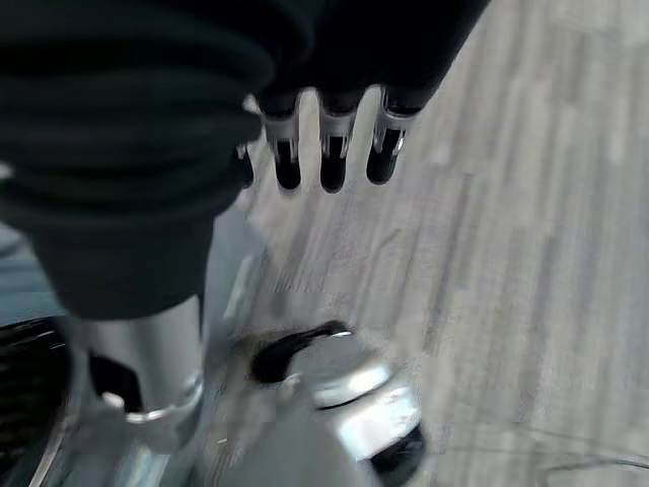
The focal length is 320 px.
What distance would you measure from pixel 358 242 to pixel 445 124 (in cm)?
31.8

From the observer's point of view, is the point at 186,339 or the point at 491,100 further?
the point at 491,100

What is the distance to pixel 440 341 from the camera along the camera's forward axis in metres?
0.58

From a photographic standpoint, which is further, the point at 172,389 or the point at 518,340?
the point at 518,340

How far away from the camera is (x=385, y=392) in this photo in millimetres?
260

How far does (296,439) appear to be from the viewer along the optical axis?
244mm

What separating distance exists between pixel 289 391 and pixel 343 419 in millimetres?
54

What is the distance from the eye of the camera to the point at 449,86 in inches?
26.95

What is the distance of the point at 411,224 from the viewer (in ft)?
2.03

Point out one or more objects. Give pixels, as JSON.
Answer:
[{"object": "striped floor", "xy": [527, 223]}]

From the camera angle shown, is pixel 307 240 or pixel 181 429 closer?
pixel 181 429

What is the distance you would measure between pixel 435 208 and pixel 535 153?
0.26 metres

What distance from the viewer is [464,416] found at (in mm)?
567

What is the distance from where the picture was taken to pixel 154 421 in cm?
10.1

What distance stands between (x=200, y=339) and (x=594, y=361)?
2.563 ft

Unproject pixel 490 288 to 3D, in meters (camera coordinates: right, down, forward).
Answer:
(0.345, 0.057, 0.610)

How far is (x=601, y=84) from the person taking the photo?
71.3cm

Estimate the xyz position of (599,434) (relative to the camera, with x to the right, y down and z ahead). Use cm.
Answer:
(53.0, 32.1, 57.6)
